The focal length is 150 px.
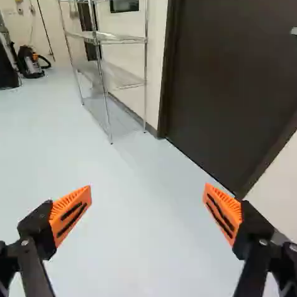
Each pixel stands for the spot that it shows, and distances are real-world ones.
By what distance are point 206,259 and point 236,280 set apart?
0.16 m

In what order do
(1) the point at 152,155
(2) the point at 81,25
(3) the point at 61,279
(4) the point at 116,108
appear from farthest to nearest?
(2) the point at 81,25 → (4) the point at 116,108 → (1) the point at 152,155 → (3) the point at 61,279

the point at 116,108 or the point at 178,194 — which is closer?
the point at 178,194

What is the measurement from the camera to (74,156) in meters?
1.36

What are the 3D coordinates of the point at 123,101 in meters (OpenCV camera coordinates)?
(-0.347, -0.639, 2.041)

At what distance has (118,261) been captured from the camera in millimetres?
763

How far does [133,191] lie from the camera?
1091 millimetres

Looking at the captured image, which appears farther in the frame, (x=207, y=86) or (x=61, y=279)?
(x=207, y=86)

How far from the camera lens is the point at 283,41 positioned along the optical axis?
624 mm

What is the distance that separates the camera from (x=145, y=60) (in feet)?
4.36

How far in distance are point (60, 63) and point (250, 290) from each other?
478.7 centimetres

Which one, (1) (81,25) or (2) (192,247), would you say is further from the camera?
(1) (81,25)

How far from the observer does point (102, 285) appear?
68.5cm

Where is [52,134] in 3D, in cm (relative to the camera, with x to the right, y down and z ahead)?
(-106.3, -15.5, 162.8)

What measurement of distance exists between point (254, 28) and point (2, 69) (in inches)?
141.15

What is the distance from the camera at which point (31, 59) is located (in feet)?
9.51

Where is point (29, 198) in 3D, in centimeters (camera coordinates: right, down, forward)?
(-85.2, 35.8, 102.3)

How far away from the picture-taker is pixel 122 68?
1.76m

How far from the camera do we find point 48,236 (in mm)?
107

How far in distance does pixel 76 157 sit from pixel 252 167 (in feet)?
4.48

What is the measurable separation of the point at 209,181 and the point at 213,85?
2.259 ft

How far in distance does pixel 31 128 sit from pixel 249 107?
83.14 inches

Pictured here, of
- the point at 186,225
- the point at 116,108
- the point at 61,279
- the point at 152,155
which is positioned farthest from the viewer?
the point at 116,108
